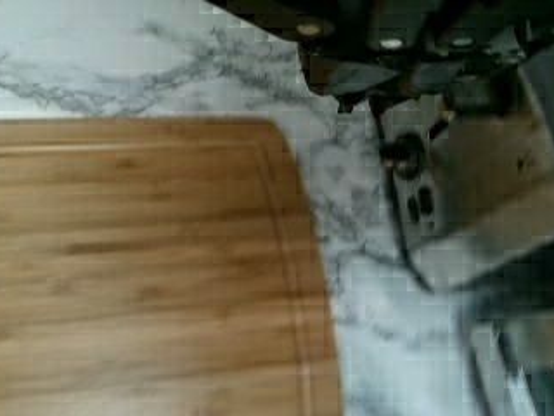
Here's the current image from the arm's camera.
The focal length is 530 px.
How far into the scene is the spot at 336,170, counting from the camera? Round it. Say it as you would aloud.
thirty-eight centimetres

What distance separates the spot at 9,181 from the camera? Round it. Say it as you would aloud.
thirty-two centimetres

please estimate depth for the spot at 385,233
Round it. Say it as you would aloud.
thirty-eight centimetres

